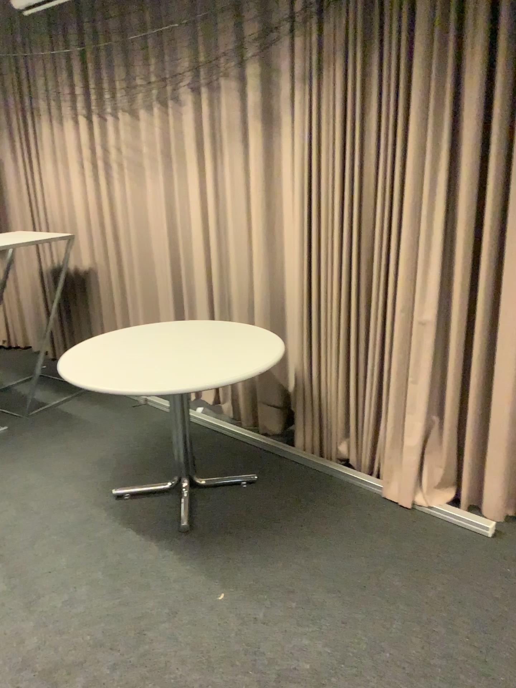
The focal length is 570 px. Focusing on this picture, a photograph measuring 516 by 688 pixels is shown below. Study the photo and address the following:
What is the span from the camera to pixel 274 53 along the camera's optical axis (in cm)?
266

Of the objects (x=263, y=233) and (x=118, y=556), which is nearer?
(x=118, y=556)

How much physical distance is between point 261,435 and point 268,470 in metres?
0.37

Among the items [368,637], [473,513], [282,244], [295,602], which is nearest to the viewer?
[368,637]

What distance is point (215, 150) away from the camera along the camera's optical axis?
303cm

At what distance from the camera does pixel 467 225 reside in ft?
7.31

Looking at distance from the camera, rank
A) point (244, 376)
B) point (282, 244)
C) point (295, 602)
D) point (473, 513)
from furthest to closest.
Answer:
point (282, 244), point (473, 513), point (244, 376), point (295, 602)

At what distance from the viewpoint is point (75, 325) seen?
14.3 ft

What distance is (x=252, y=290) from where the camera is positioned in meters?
3.09

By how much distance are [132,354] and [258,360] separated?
560 mm

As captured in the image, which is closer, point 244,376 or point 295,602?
point 295,602

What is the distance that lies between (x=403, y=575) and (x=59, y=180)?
3412 millimetres

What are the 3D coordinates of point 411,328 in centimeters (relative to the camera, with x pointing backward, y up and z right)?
(-245, 4, 66)

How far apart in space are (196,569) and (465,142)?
193 centimetres

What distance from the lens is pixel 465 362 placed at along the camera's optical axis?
2379mm

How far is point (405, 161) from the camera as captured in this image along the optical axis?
231 centimetres

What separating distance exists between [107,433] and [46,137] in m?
2.20

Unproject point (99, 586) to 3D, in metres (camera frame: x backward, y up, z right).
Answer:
(-2.15, -0.94, -0.59)

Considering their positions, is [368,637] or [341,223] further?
[341,223]

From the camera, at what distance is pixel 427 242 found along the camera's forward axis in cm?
233

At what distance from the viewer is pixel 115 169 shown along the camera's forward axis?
3.63 meters

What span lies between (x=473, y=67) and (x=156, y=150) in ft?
6.11

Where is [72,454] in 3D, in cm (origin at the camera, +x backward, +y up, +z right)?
(-314, -65, -101)
